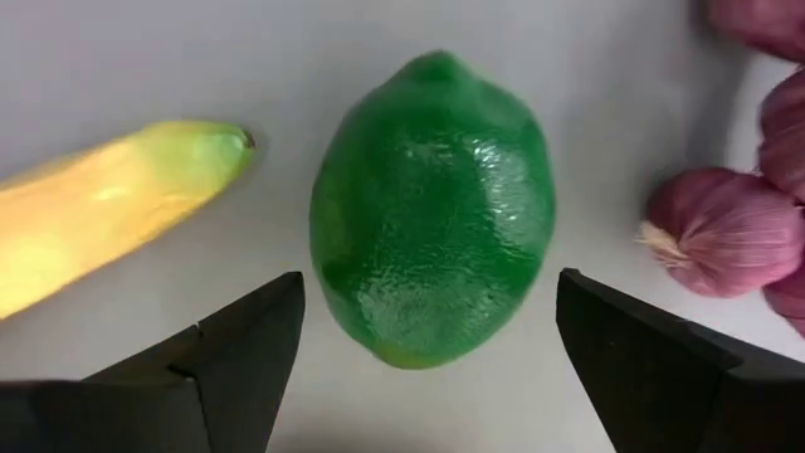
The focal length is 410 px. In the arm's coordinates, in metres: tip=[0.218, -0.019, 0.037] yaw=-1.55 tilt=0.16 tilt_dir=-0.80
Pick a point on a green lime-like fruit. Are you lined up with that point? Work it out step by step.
Green lime-like fruit: pixel (432, 208)
Going straight down, the gripper lands at: (439, 294)
Error right in the image ≈ -0.004 m
Error up in the image ≈ 0.026 m
Image right, in the arm's axes = (cos(yaw), sin(yaw)) = (cos(-1.55), sin(-1.55)) = (0.021, -1.000)
Image up, in the arm's axes = (-sin(yaw), cos(yaw)) = (1.000, 0.021)
Move = error right * image right + error up * image up = -0.004 * (0.021, -1.000) + 0.026 * (1.000, 0.021) = (0.026, 0.005) m
New position = tip + move = (0.218, -0.019) + (0.026, 0.005) = (0.244, -0.014) m
Length of the move = sqrt(0.026^2 + 0.005^2) = 0.026 m
Lined up (within 0.02 m)? 0.026 >= 0.02, so no
